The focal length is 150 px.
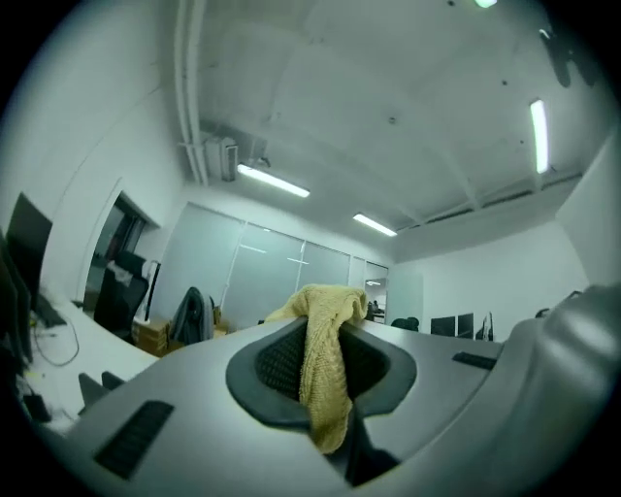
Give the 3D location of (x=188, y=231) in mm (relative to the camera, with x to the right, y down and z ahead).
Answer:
(-2110, -240, 2062)

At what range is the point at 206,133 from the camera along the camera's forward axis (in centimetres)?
168.1

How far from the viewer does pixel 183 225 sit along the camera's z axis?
6.685 ft

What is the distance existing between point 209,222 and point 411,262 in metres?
4.72

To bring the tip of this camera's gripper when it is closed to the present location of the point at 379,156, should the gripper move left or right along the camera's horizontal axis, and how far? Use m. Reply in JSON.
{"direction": "right", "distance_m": 1.170}

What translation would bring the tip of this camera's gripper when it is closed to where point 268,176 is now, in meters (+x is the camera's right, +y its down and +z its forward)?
(-0.661, -1.091, 1.905)

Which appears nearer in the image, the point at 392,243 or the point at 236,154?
the point at 236,154

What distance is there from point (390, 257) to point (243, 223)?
398.4 cm

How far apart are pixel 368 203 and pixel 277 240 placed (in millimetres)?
2337

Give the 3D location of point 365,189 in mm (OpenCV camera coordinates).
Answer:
(1177, -1236, 3013)

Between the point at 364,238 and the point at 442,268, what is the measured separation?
6.825ft

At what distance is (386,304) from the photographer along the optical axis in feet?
11.87

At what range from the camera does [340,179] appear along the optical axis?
289.7 cm

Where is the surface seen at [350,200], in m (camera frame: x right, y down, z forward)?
(0.956, -1.117, 3.461)

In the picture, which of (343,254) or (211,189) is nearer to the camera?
(211,189)

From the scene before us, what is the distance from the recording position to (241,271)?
7.569 ft

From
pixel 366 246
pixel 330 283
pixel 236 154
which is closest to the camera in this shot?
pixel 236 154

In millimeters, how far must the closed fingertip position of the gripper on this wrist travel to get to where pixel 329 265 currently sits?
3017

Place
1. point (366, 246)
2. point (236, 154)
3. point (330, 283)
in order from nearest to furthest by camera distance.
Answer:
point (236, 154) < point (330, 283) < point (366, 246)

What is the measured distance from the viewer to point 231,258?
2.29m

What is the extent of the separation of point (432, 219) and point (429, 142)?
95.57 inches

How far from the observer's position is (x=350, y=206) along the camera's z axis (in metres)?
3.64

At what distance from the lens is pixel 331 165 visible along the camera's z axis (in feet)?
7.67

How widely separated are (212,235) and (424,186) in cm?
417.1

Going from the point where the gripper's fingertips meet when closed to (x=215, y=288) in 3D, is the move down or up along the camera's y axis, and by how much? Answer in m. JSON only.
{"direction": "down", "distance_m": 0.650}

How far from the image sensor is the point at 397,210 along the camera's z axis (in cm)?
335.7
